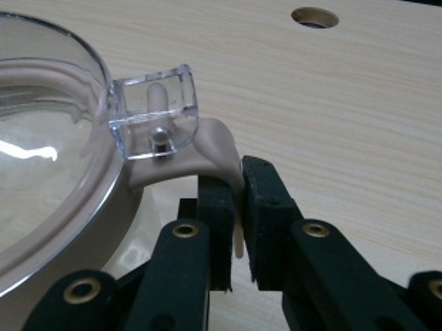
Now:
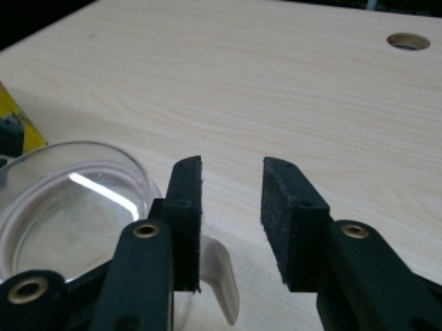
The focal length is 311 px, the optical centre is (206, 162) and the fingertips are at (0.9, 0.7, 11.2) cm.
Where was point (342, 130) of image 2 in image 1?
[227, 137]
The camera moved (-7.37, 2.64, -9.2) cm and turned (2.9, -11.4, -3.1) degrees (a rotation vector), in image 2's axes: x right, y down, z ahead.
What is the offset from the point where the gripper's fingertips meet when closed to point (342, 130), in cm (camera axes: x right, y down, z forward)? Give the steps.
In image 1: (227, 137)
Lens distortion: small
With the camera's turn undone = (227, 137) rotated by (-2.9, 11.4, 3.1) degrees = (292, 155)
Disparity in x = 292 - 342 = -50 px
Pixels from centre = 292 - 206 = 86 px
Depth = (focal length · move right - pixels from centre · move ahead) / disparity = (311 · (-7.37) - 86 · (-9.2)) / (-50) = (-2292.07 - (-791.2)) / (-50) = -1500.87 / (-50) = 30.0 cm
Right of the camera ≈ 13.3 cm
Down from the camera ≈ -3.1 cm
From the fingertips = (right, down, depth) - fingertips = (13.3, -3.1, 30.0) - (0.9, 0.7, 11.2) = (12.4, -3.8, 18.8) cm
If I closed now, would that point be between the fingertips? no
